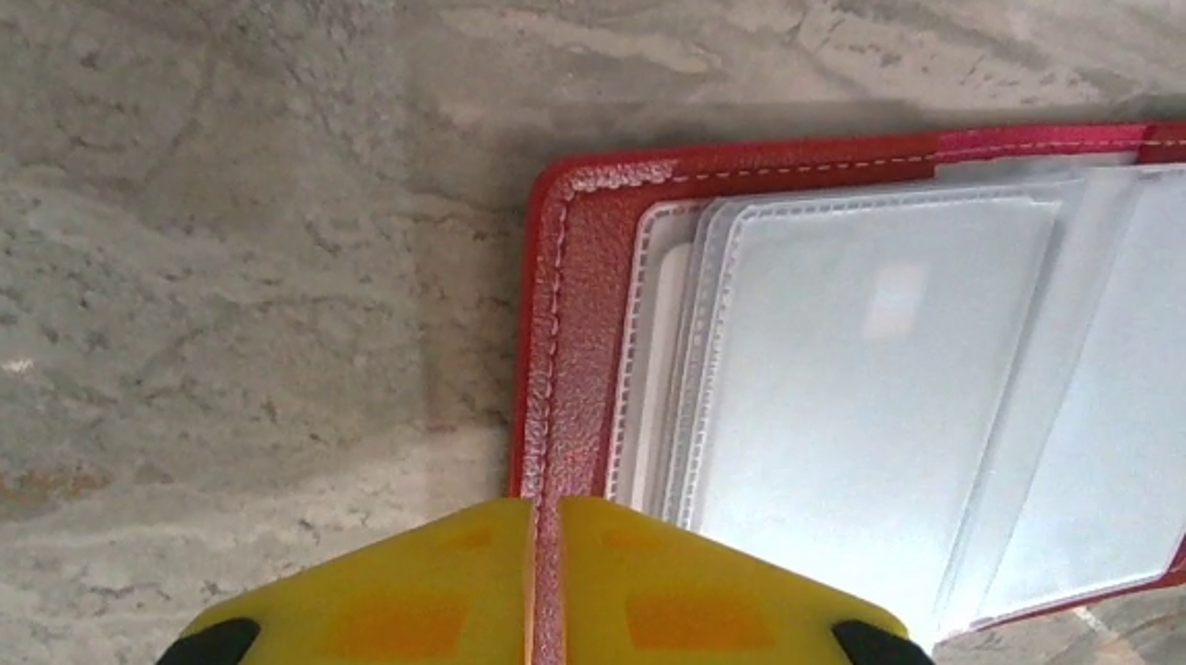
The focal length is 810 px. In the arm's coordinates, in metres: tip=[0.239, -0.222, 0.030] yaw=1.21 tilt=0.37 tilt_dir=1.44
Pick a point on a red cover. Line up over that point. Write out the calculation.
Red cover: pixel (591, 199)
Spot straight below the gripper: (502, 460)
Gap right in the picture: about 0.011 m
Gap up in the picture: about 0.035 m
Picture right, in the arm's axes = (cos(yaw), sin(yaw)) = (cos(1.21), sin(1.21)) = (0.353, 0.936)
Picture up, in the arm's axes = (-sin(yaw), cos(yaw)) = (-0.936, 0.353)
Move = gap right * picture right + gap up * picture up = 0.011 * (0.353, 0.936) + 0.035 * (-0.936, 0.353) = (-0.029, 0.023) m
New position = tip + move = (0.239, -0.222) + (-0.029, 0.023) = (0.210, -0.199) m
Length of the move = sqrt((-0.029)^2 + 0.023^2) = 0.037 m
Lined up before the move (within 0.02 m)? 0.037 >= 0.02, so no
